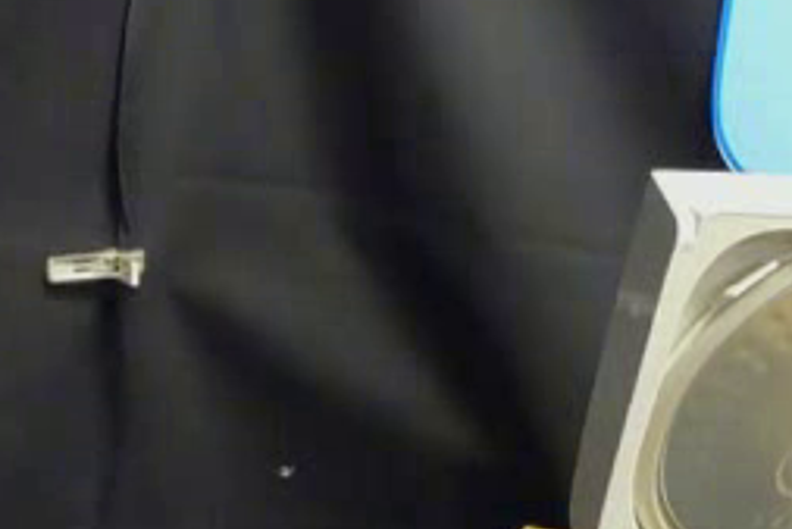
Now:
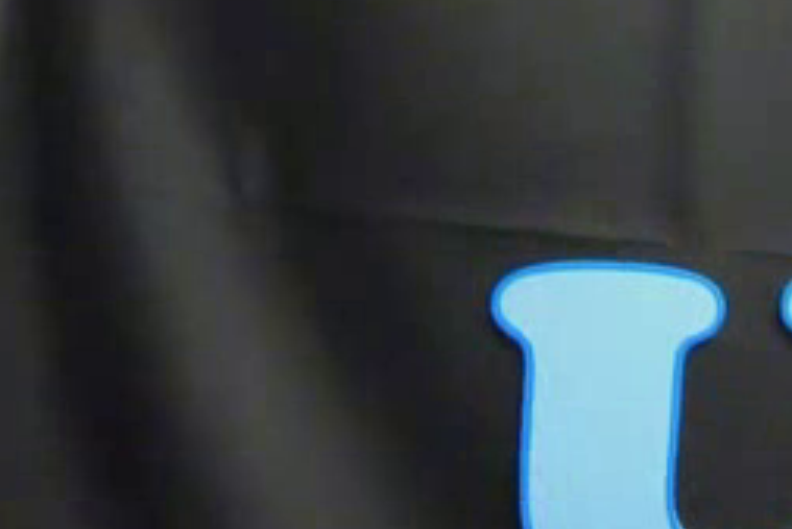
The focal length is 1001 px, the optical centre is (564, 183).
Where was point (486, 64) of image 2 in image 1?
out of view
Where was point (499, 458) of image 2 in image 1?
[694, 52]
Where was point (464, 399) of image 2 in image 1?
[675, 4]
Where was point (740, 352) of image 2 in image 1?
out of view
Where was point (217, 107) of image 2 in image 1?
out of view
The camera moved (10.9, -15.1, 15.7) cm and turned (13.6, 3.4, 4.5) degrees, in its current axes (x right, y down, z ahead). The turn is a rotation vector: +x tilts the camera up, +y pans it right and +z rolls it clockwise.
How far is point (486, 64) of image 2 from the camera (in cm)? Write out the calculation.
In image 1: out of view, so can't triangulate
Estimated depth ≈ 73.6 cm
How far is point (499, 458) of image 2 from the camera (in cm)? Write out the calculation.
In image 1: (694, 52)
Lens distortion: too large to triangulate
Estimated depth ≈ 68.4 cm
